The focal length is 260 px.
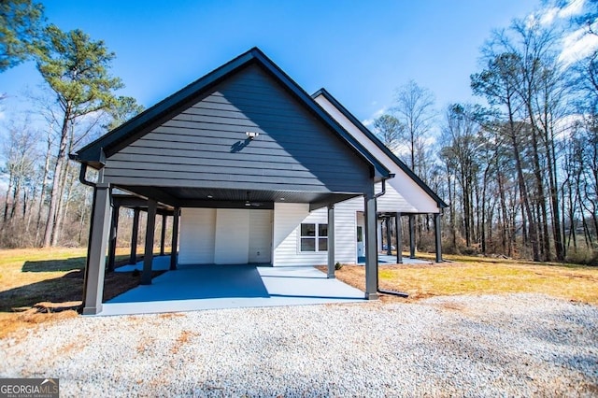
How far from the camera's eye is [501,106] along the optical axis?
16.7 m

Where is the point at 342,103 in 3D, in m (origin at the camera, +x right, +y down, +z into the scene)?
(2.16, -4.76, 12.88)

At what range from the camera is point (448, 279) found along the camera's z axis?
8992 mm

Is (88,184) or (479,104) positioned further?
(479,104)

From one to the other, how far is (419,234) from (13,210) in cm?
3295

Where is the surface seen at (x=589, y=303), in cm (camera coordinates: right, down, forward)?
(705, 253, 630)

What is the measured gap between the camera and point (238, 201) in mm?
10938

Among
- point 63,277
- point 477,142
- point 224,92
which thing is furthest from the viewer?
point 477,142

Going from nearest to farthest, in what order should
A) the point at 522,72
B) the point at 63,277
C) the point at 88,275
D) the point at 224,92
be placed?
1. the point at 88,275
2. the point at 224,92
3. the point at 63,277
4. the point at 522,72

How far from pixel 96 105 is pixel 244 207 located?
1428 cm

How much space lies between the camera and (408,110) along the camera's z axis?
21703 millimetres

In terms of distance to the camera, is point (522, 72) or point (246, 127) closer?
point (246, 127)

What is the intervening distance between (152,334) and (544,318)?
7281 millimetres

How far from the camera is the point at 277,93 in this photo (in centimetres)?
631

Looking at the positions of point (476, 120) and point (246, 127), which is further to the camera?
point (476, 120)

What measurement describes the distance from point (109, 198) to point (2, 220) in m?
22.0

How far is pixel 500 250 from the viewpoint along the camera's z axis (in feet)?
59.9

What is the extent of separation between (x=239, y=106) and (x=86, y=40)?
18447mm

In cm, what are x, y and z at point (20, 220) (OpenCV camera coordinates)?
(-2058, 155, 1912)

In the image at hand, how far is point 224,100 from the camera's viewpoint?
19.5ft

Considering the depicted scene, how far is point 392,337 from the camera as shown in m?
4.06

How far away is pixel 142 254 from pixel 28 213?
13610mm

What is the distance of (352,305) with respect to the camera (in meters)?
5.76
